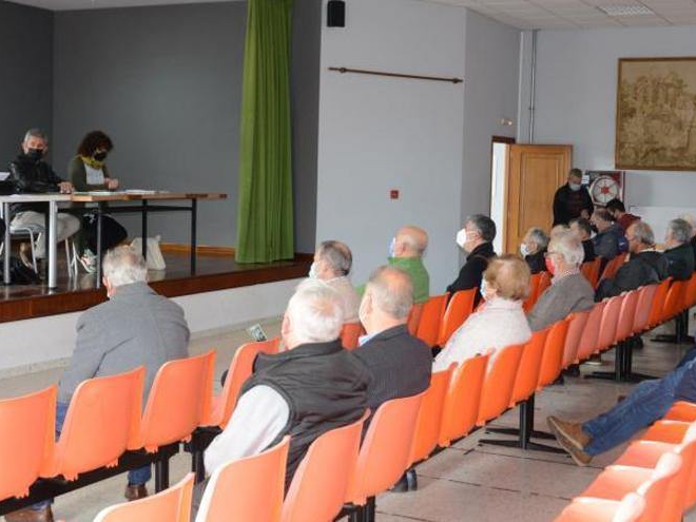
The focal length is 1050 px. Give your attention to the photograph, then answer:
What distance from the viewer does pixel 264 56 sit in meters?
11.7

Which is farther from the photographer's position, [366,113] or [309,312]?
[366,113]

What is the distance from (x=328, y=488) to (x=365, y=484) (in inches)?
14.0

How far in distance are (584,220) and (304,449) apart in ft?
22.9

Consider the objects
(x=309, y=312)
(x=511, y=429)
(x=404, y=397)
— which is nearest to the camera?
(x=309, y=312)

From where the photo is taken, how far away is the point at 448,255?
1324 cm

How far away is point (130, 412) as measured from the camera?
3982mm

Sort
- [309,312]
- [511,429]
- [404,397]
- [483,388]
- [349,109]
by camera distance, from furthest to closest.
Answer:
[349,109] → [511,429] → [483,388] → [404,397] → [309,312]

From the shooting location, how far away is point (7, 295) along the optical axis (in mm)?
8037

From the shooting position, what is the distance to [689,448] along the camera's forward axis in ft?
9.88

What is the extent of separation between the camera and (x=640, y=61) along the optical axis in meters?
14.1

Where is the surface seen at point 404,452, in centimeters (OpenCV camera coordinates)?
(20, 69, 378)

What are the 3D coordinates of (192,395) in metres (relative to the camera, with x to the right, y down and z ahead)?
(-0.63, 0.55, 4.29)

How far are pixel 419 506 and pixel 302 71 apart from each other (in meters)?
8.86

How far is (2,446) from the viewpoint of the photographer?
11.1ft

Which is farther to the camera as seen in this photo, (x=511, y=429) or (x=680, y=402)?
(x=511, y=429)

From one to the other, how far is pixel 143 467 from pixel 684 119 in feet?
36.3

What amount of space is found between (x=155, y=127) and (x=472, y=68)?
4.24 metres

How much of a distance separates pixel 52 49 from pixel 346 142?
4.80 meters

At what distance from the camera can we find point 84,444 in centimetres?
379

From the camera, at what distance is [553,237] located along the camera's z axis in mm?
6894

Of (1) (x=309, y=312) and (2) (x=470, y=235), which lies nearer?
(1) (x=309, y=312)

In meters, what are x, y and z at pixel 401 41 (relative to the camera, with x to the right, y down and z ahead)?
(0.64, -2.63, 12.60)
